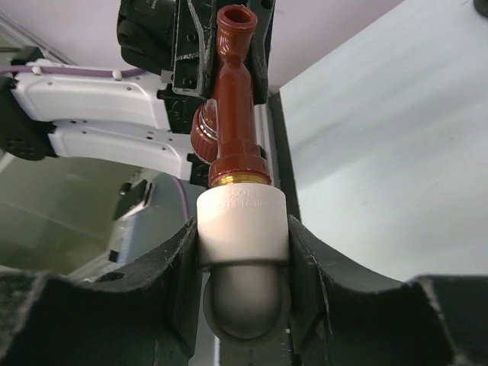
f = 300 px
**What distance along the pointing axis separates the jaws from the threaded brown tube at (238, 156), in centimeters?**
Approx. 0.9 cm.

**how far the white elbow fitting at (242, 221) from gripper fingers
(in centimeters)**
Approximately 3.8 cm.

